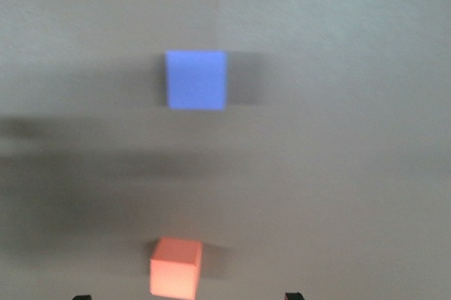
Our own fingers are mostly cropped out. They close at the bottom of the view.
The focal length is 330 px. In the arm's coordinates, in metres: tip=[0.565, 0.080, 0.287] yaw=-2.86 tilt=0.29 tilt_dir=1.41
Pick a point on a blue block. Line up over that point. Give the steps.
Blue block: pixel (196, 74)
Where the gripper would land: (227, 146)
Error right in the picture: about -0.029 m
Error up in the picture: about 0.095 m
Picture right, in the arm's axes = (cos(yaw), sin(yaw)) = (cos(-2.86), sin(-2.86)) = (-0.961, -0.278)
Picture up, in the arm's axes = (-sin(yaw), cos(yaw)) = (0.278, -0.961)
Move = error right * picture right + error up * picture up = -0.029 * (-0.961, -0.278) + 0.095 * (0.278, -0.961) = (0.054, -0.083) m
Goal = tip + move = (0.565, 0.080) + (0.054, -0.083) = (0.619, -0.003) m
Length of the move = sqrt(0.054^2 + (-0.083)^2) = 0.099 m
Lined up already (within 0.02 m)? 0.099 >= 0.02, so no
